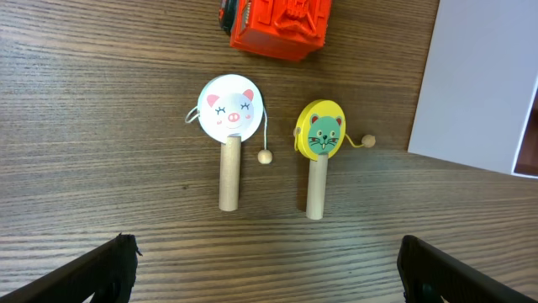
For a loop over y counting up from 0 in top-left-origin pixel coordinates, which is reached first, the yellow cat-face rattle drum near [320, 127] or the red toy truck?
the red toy truck
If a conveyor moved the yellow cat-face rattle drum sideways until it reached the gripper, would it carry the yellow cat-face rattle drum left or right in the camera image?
left
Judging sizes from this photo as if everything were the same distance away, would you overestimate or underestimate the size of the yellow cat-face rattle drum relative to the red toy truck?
underestimate
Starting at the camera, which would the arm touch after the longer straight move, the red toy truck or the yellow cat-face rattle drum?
the yellow cat-face rattle drum
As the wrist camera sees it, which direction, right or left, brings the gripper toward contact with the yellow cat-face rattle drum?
right
